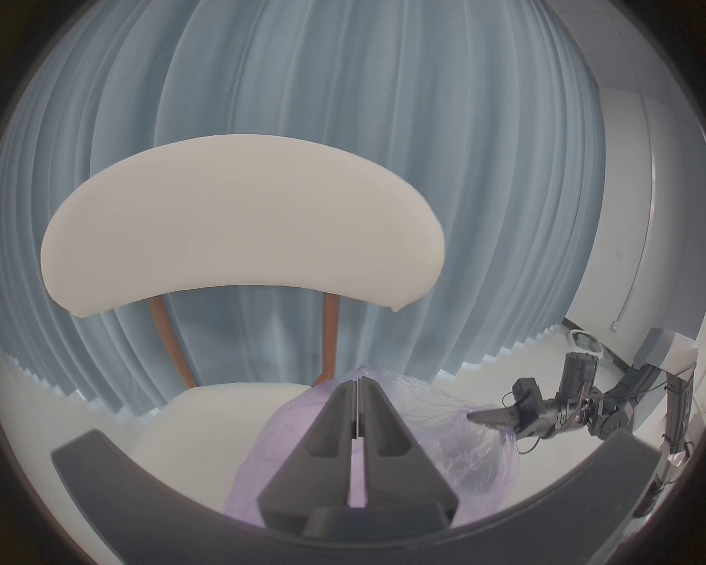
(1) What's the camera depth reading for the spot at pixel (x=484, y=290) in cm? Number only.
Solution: 67.5
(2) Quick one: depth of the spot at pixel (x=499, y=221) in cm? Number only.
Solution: 45.9
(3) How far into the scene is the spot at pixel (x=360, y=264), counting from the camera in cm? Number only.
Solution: 21.2
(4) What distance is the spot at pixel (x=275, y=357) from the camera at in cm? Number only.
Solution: 40.4
